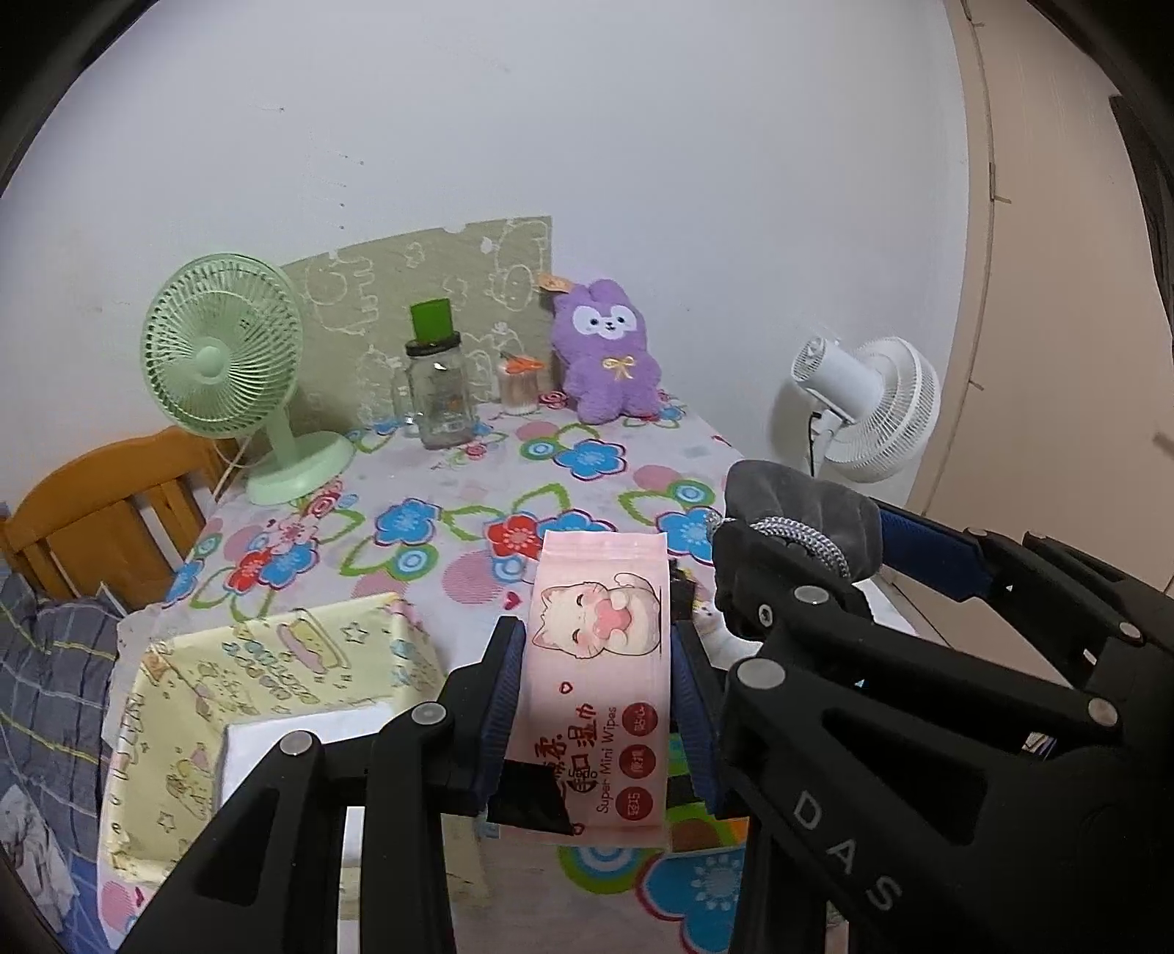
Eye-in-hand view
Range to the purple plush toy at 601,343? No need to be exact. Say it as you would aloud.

Twenty-three inches

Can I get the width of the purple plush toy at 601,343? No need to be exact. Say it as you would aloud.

Five inches

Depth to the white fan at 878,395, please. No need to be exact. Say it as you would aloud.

Twenty-six inches

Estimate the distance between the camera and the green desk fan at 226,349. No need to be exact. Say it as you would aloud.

Thirteen inches

